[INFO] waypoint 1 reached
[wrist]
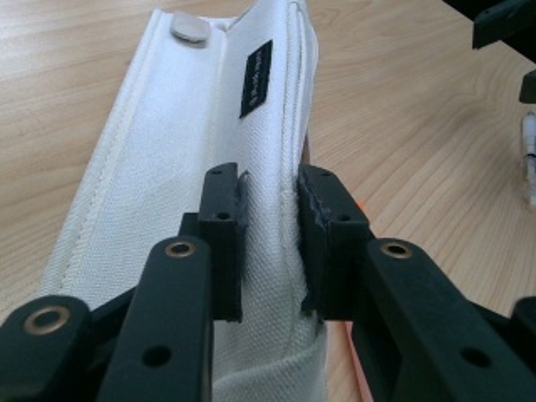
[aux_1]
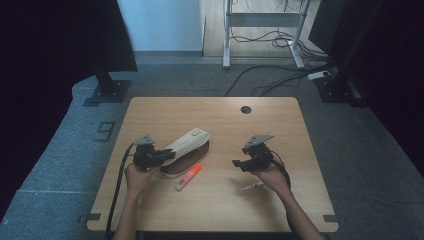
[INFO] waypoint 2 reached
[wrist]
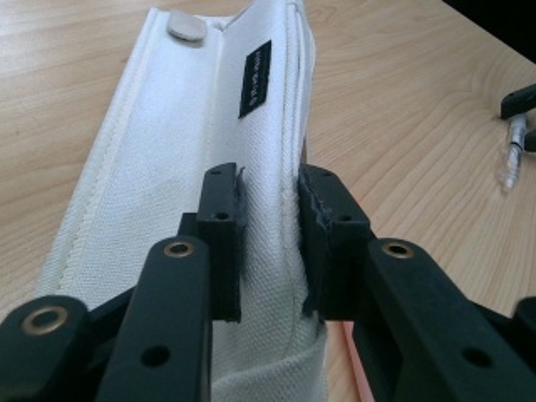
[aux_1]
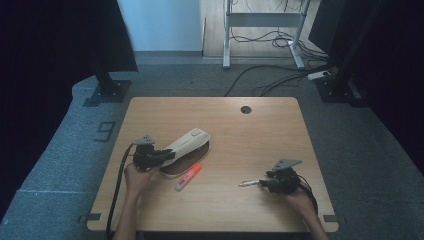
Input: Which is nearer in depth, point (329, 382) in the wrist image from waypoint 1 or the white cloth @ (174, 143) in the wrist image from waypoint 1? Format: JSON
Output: {"estimate": "point (329, 382) in the wrist image from waypoint 1"}
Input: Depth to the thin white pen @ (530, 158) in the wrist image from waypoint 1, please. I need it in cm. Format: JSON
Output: {"estimate_cm": 32.4}
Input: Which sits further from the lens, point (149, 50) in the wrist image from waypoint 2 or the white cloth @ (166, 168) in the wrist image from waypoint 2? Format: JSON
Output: {"estimate": "point (149, 50) in the wrist image from waypoint 2"}
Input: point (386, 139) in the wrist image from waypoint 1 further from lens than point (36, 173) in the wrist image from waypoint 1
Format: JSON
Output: {"estimate": true}
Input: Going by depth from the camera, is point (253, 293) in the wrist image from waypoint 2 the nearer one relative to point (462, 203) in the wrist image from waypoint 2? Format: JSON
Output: {"estimate": true}
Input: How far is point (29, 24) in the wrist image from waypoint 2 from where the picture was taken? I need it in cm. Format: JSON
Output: {"estimate_cm": 21.9}
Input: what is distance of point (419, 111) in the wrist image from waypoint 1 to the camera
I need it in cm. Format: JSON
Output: {"estimate_cm": 31.9}
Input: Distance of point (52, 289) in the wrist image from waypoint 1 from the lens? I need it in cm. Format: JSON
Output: {"estimate_cm": 13.5}
